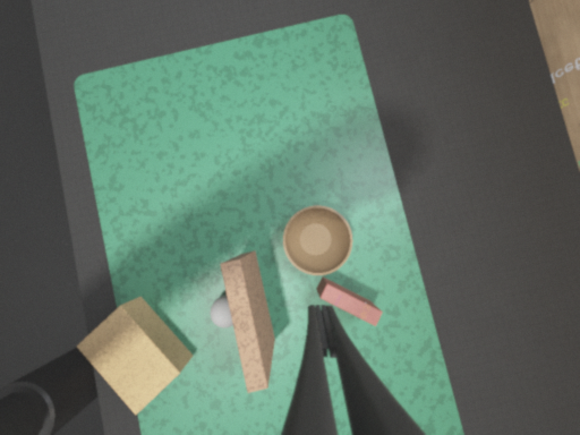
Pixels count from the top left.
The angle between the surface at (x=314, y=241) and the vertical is 90 degrees.
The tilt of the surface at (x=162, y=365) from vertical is 89 degrees.
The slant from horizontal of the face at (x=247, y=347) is 0 degrees.
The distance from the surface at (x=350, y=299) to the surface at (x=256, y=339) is 4.7 in.
